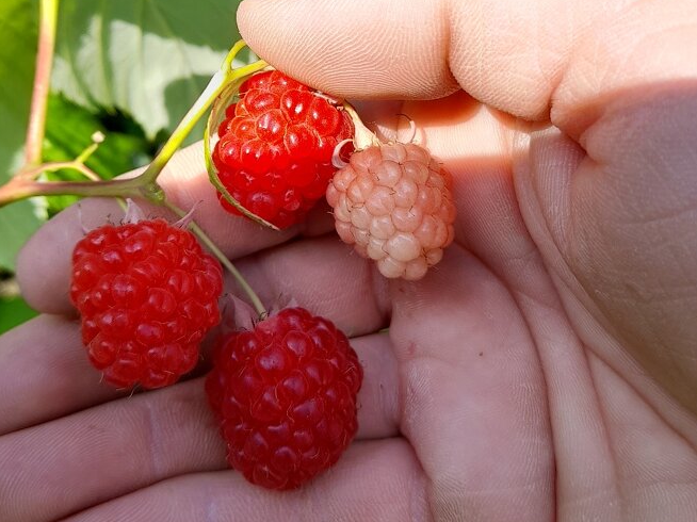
Prompt: What width must the gripper clear to close on the raspberry at (285, 396)?
Response: 0.7in

Prompt: Give me the range from the camera to the raspberry at (285, 396).
Response: 6.7in

